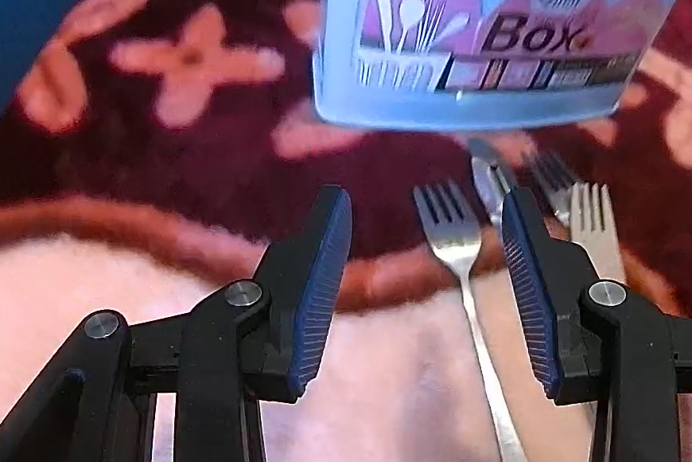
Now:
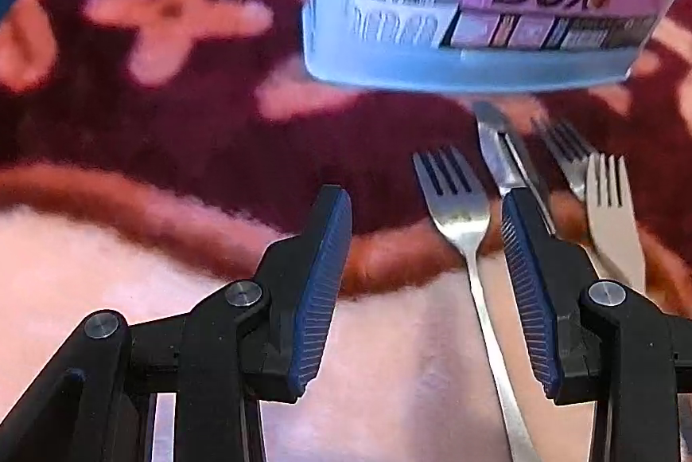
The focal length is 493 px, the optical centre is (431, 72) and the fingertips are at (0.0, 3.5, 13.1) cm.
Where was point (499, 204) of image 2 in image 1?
[492, 228]
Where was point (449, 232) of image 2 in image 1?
[445, 255]
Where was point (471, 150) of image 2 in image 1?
[465, 183]
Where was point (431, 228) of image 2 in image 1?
[428, 252]
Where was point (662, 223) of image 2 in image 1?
[644, 245]
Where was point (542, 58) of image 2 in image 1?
[531, 96]
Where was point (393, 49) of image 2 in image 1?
[394, 94]
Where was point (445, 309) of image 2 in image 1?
[441, 323]
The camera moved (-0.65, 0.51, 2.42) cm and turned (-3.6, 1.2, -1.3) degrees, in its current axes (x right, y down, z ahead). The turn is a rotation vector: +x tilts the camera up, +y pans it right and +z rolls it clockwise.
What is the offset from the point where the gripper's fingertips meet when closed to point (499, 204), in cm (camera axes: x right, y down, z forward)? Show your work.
Same point in image 1: (492, 228)
Lens distortion: small
With the camera's turn undone = (492, 228) rotated by (3.6, -1.2, 1.3) degrees = (477, 195)
Disparity in x = 477 - 499 = -22 px
Pixels from centre = 477 - 431 = 46 px
Depth = (focal length * move right - pixels from centre * move ahead) / disparity = (493 * (-0.65) - 46 * 2.42) / (-22) = (-320.45 - 111.32) / (-22) = -431.77 / (-22) = 19.6 cm
Right of the camera: about 2.8 cm
Down from the camera: about 5.4 cm
From the fingertips = (right, down, depth) - fingertips = (2.8, 5.4, 19.6) - (0.0, 3.5, 13.1) = (2.8, 1.9, 6.5) cm
If I closed now, would that point be between the fingertips? no
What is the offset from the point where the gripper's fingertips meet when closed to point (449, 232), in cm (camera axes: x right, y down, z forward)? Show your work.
Same point in image 1: (445, 255)
Lens distortion: small
With the camera's turn undone = (445, 255) rotated by (3.6, -1.2, 1.3) degrees = (431, 221)
Disparity in x = 431 - 449 = -18 px
Pixels from centre = 431 - 431 = 0 px
Depth = (focal length * move right - pixels from centre * move ahead) / disparity = (493 * (-0.65) - 0 * 2.42) / (-18) = (-320.45 - 0) / (-18) = -320.45 / (-18) = 17.8 cm
Right of the camera: about 0.7 cm
Down from the camera: about 6.0 cm
From the fingertips = (right, down, depth) - fingertips = (0.7, 6.0, 17.8) - (0.0, 3.5, 13.1) = (0.7, 2.5, 4.7) cm
If I closed now, would that point be between the fingertips? no
